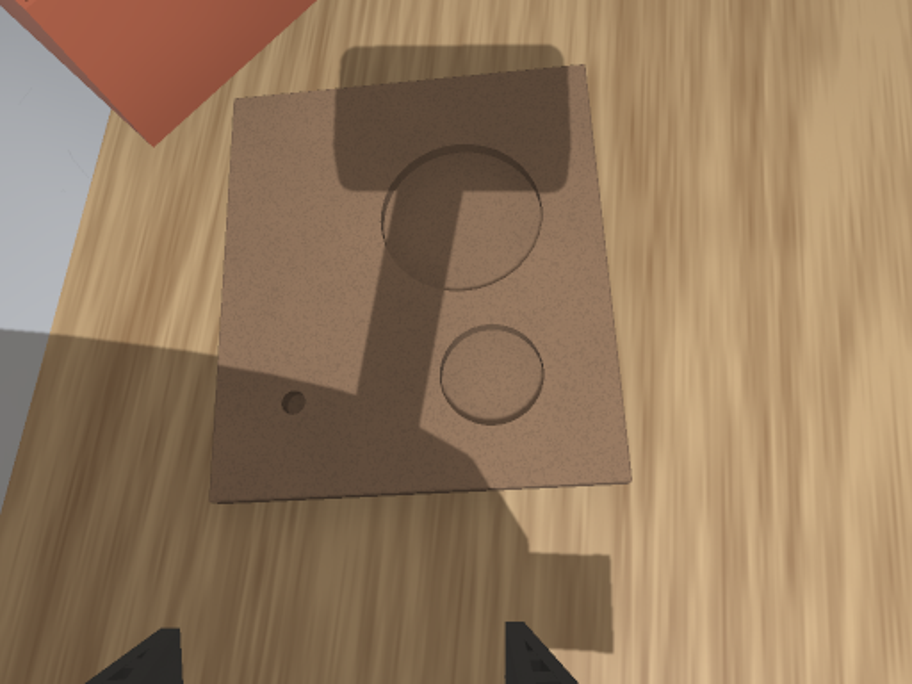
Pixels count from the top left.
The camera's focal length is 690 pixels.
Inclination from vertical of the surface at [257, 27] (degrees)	0
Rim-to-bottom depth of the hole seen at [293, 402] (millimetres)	5
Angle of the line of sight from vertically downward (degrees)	18
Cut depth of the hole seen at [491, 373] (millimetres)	6
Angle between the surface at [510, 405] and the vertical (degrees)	90
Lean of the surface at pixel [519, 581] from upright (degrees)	90
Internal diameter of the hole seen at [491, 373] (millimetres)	30
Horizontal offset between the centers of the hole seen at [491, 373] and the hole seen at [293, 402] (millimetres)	59
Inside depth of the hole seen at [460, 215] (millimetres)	5
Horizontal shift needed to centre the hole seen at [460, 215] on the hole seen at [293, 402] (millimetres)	76
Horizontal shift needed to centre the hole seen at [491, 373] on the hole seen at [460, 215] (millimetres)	52
